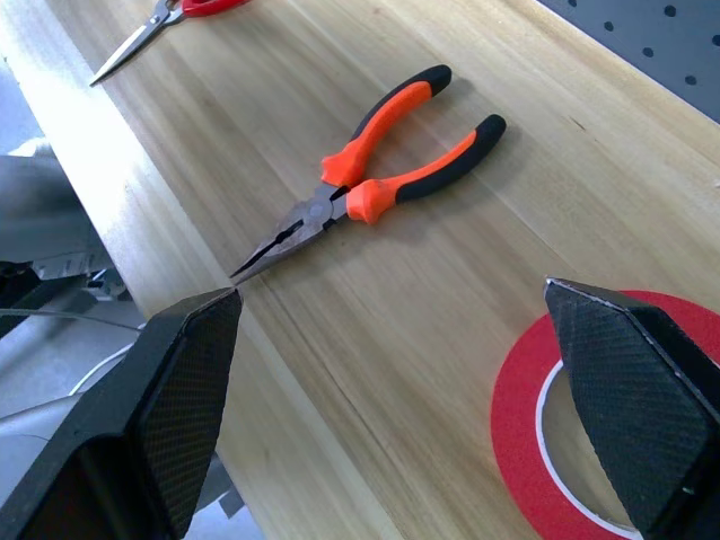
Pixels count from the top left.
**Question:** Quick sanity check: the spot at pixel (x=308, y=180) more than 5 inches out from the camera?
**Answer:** yep

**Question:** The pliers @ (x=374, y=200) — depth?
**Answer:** 8.8 inches

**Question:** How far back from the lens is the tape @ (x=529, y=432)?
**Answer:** 7.3 inches

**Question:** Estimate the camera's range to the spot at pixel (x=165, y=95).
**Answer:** 11.3 inches

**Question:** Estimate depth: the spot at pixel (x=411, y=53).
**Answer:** 10.2 inches

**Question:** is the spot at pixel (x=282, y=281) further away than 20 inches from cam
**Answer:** nope

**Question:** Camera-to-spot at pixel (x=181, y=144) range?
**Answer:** 10.7 inches

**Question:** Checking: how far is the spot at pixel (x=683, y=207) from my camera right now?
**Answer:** 8.0 inches

